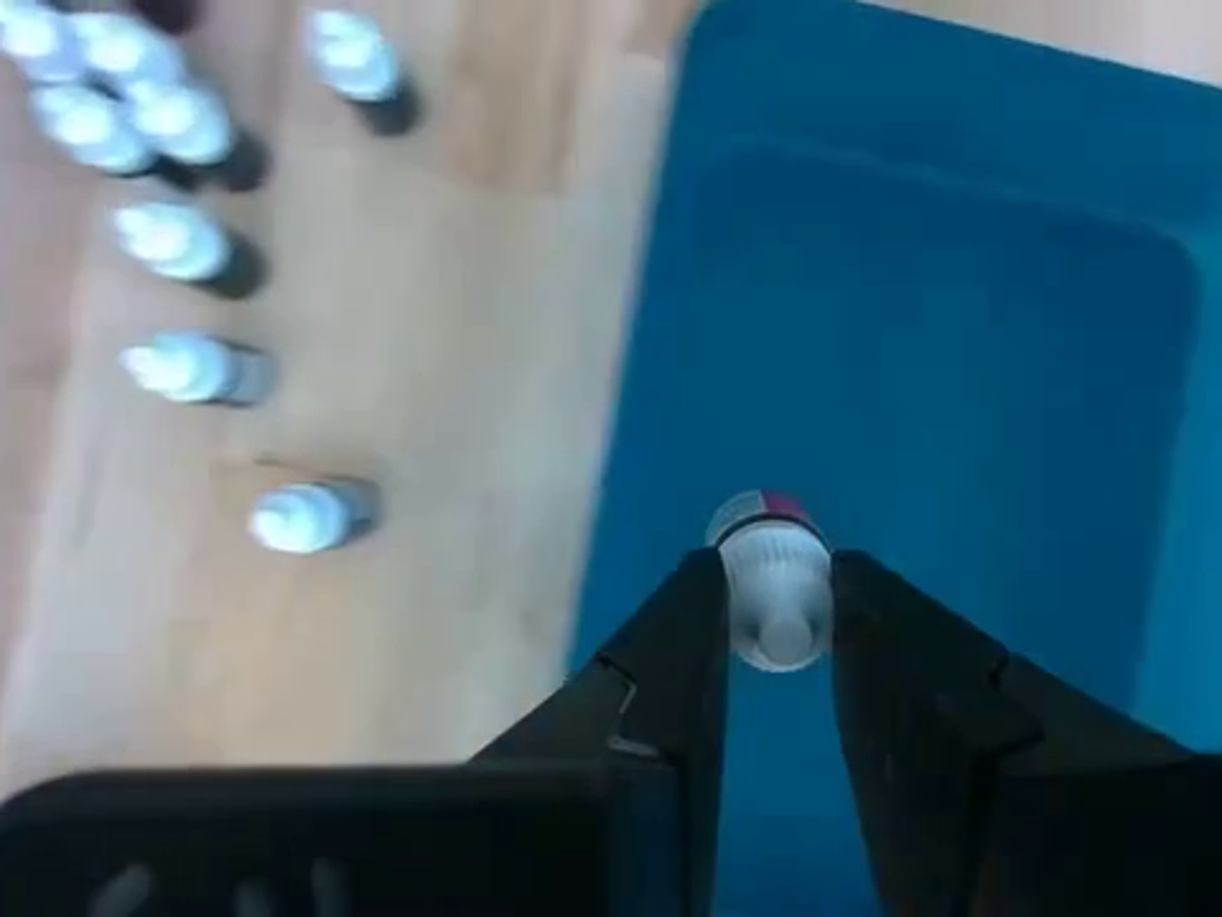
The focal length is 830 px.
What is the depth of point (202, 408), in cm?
24.1
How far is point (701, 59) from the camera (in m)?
0.201
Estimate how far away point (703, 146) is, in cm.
24.2
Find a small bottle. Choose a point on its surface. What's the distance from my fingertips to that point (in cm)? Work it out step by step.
Where the fingertips would meet: at (793, 598), depth ~ 10.9 cm
Small bottle: at (189, 368), depth ~ 20.4 cm
Forward = object depth - fingertip depth = 20.4 - 10.9 = 9.5 cm
Right of the fingertips ~ -14.0 cm
Down from the fingertips ~ -4.1 cm
Distance = sqrt(forward**2 + right**2 + down**2) = sqrt(9.5**2 + (-14.0)**2 + (-4.1)**2) = 17.4 cm
